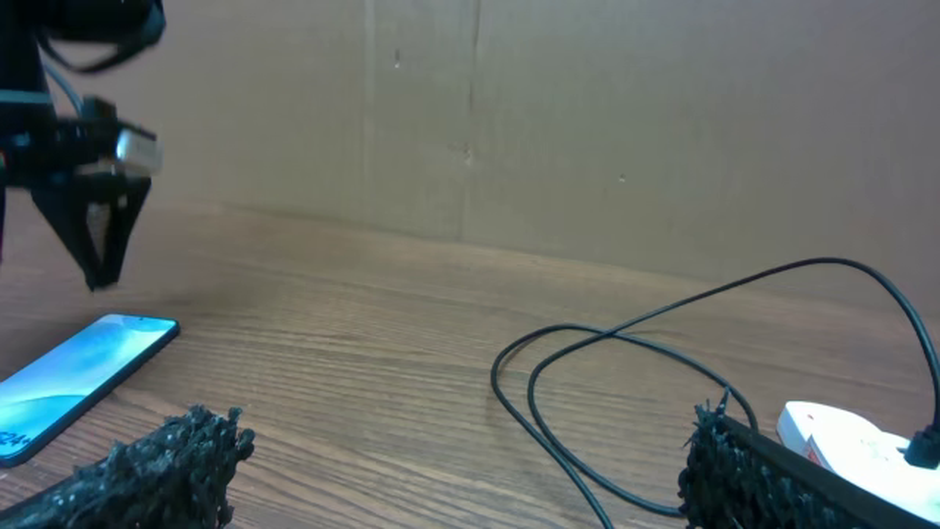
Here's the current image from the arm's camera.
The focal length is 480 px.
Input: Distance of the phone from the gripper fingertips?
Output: The phone is 39.4 cm away.
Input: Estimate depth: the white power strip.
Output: Maybe 27.9 cm.
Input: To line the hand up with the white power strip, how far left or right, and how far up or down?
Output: About 23.2 cm to the right and 14.1 cm down.
